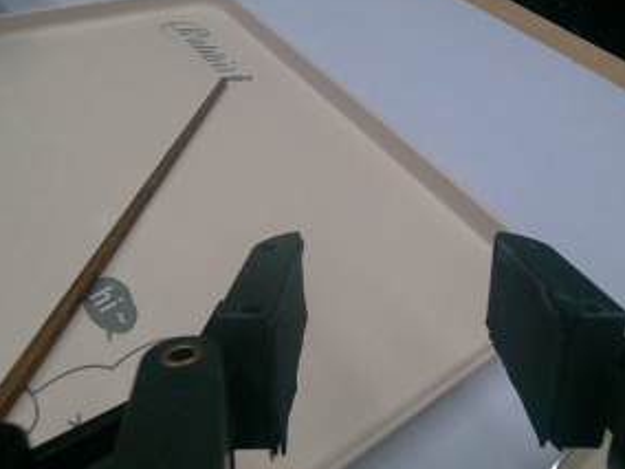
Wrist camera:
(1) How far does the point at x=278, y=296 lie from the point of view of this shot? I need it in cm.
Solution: 7.8 cm
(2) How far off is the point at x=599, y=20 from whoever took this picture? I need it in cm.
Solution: 167.6 cm
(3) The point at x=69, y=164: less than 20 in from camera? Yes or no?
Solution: yes
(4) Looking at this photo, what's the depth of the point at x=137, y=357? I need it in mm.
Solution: 199 mm
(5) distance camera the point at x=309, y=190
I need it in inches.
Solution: 10.6 in
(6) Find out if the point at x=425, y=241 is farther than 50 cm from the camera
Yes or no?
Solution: no
